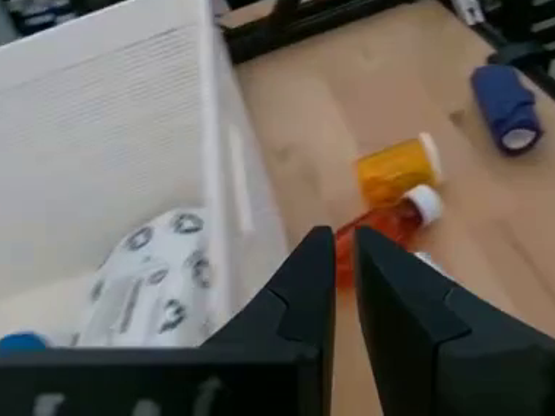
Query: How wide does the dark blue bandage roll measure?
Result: approx. 1.7in
